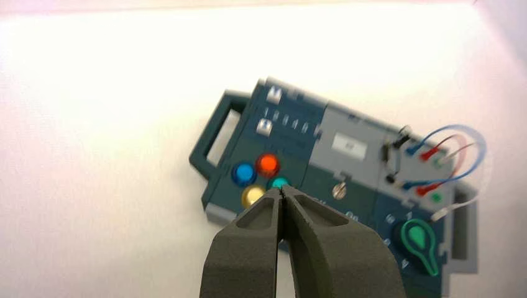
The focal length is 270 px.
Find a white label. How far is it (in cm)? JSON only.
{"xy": [346, 145], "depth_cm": 39.2}
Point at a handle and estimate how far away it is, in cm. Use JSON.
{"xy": [233, 102], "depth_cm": 40.2}
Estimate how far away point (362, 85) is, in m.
0.548
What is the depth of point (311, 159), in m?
0.372
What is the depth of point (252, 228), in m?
0.089
